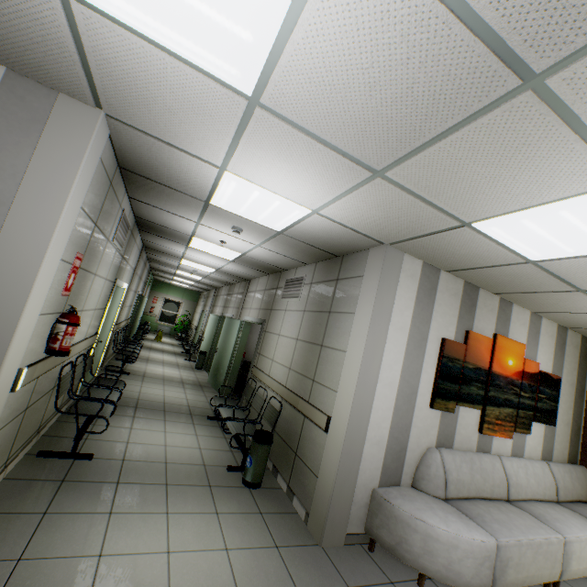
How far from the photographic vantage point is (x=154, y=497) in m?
3.07

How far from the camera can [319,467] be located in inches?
133

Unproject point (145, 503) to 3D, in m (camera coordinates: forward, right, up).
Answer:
(2.95, -1.49, -2.11)

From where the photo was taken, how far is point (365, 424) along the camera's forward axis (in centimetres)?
325

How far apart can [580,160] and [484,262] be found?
5.84 ft

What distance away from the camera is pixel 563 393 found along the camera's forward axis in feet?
16.3

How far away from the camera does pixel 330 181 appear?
2.45 meters

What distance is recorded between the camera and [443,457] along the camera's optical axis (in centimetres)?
354

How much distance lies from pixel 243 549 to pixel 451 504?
2.32 meters

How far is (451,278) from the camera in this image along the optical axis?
3.93 metres

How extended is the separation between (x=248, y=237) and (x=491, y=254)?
3.19m

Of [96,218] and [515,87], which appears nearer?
[515,87]

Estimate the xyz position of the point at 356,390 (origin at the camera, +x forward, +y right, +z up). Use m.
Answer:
(3.21, 0.69, -1.06)

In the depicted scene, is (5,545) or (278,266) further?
(278,266)

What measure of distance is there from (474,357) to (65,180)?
4824mm

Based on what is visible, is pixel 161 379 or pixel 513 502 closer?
pixel 513 502

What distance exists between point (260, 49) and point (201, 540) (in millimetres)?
3707

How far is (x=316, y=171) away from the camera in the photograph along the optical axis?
2.37 meters

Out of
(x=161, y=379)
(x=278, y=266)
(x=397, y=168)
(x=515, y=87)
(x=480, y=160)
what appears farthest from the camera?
(x=161, y=379)

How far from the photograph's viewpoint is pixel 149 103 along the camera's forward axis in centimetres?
207

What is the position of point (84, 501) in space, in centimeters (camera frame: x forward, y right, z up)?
(276, -196, -195)

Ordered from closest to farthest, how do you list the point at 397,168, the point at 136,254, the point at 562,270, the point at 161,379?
the point at 397,168
the point at 562,270
the point at 136,254
the point at 161,379

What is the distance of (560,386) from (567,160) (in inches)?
197
